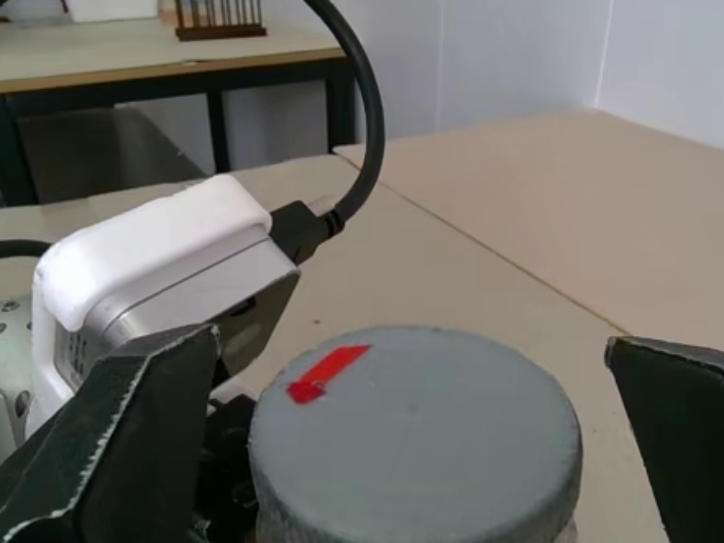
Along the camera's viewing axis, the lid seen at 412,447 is 8.5 centimetres out.
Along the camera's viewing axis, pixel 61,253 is 11.8 centimetres out.
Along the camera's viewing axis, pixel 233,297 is 12.3 centimetres out.
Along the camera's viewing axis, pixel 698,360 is 7.9 centimetres out.
